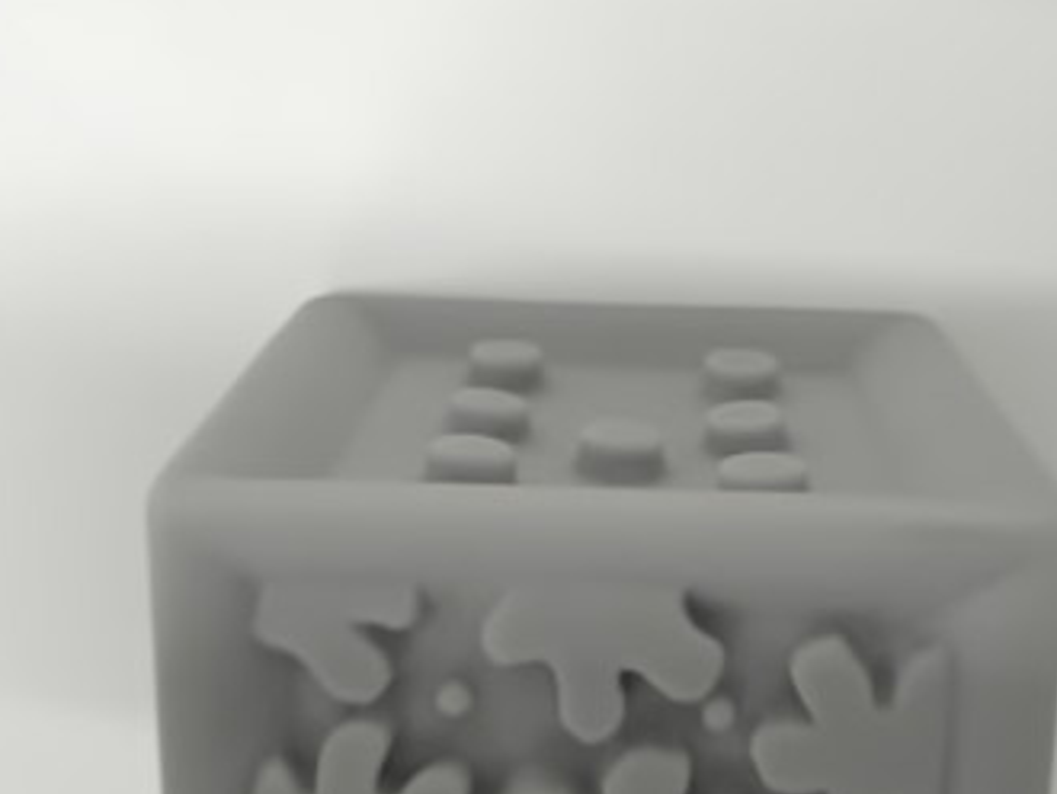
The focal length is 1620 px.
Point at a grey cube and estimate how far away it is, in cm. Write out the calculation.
Location: (606, 645)
Edge pixels: (161, 745), (1048, 745)
Span in the image = 1048 - 161 = 887 px
Physical span ≈ 5.4 cm
Distance = focal length · physical span / span in the image = 1620 · 5.4 / 887 = 9.9 cm
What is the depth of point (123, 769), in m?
0.158
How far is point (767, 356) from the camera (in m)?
0.132
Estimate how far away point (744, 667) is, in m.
0.099
